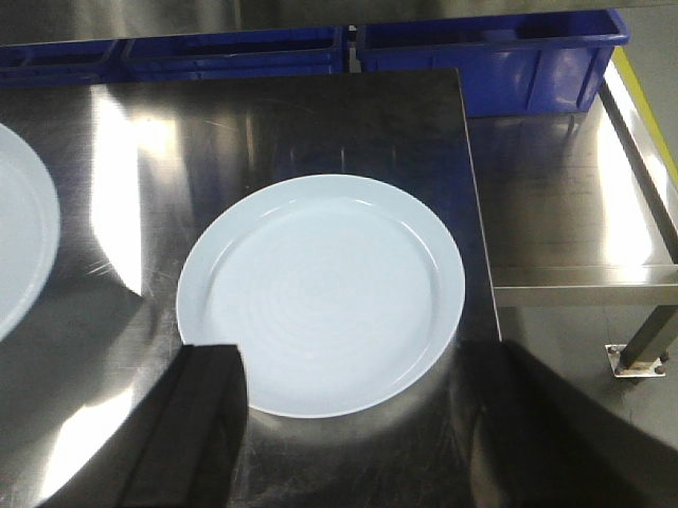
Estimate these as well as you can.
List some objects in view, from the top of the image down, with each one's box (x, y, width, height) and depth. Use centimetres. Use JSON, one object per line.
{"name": "blue plastic bin", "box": [357, 10, 272, 106], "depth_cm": 98.8}
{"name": "white plate", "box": [0, 125, 60, 215], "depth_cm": 33.4}
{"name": "white plate", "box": [177, 175, 288, 243], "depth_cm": 34.8}

